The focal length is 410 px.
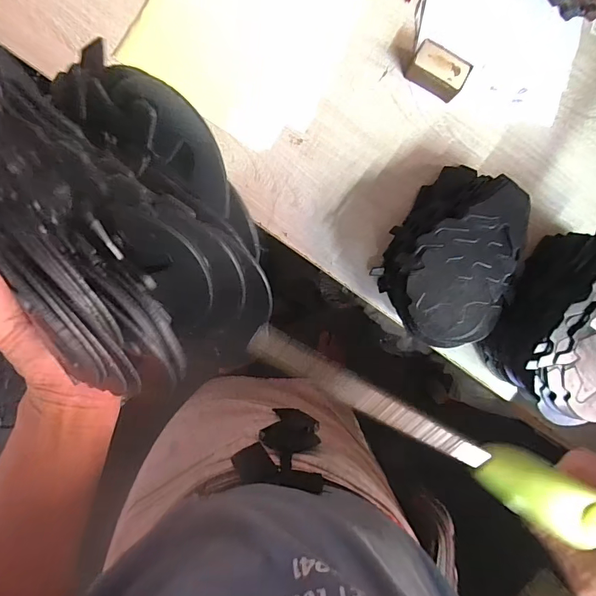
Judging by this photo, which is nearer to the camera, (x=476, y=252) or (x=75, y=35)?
(x=476, y=252)

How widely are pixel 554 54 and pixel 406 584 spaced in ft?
2.015

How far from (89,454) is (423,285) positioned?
33.2 centimetres

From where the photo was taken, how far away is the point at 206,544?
0.275 m

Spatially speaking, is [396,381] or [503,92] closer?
[503,92]

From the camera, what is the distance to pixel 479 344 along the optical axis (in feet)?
1.736

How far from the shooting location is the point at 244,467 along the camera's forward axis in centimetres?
36.7

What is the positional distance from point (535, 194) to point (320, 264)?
292mm

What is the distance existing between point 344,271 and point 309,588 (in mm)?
352

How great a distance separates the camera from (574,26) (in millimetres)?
526

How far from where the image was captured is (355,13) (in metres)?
0.511

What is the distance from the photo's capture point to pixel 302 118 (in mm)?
512

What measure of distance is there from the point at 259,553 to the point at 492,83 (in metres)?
0.570

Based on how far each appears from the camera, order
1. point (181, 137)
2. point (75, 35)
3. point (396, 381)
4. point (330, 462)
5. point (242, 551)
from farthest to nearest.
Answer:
point (396, 381) > point (75, 35) > point (330, 462) > point (242, 551) > point (181, 137)

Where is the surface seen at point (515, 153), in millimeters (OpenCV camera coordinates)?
(278, -185, 527)

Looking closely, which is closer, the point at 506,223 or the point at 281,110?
the point at 506,223

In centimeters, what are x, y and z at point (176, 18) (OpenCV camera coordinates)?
(-14.9, -34.3, 50.4)

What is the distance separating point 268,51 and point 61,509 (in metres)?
0.531

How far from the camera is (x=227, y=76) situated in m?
0.515

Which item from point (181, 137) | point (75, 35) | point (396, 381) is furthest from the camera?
point (396, 381)

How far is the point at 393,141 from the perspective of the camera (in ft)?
1.699

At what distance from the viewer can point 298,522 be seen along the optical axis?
0.939 ft

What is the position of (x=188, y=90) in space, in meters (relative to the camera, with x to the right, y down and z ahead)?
(-0.134, -0.254, 0.504)
